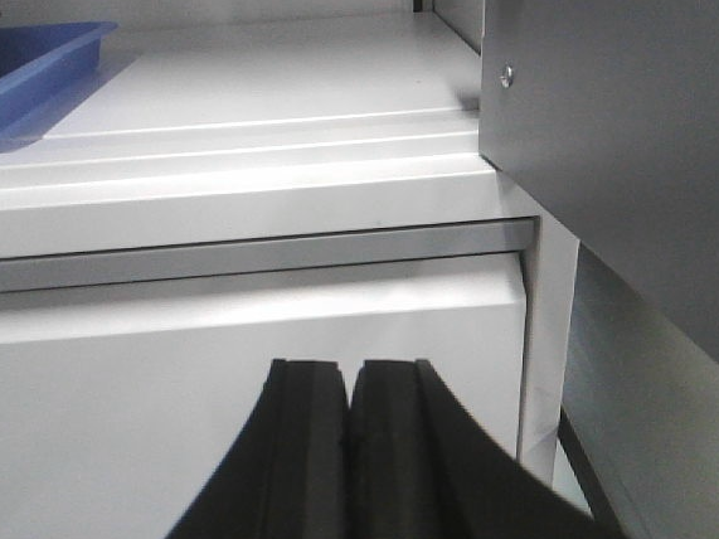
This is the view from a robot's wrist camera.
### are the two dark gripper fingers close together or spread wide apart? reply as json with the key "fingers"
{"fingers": "close together"}

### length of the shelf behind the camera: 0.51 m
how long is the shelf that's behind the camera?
the shelf behind the camera is 0.51 m long.

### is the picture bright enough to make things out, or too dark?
bright enough

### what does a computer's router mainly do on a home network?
passes data between devices and the internet

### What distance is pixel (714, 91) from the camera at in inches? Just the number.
6

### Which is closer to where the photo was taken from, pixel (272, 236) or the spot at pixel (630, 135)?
spot at pixel (630, 135)

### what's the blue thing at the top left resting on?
the white surface

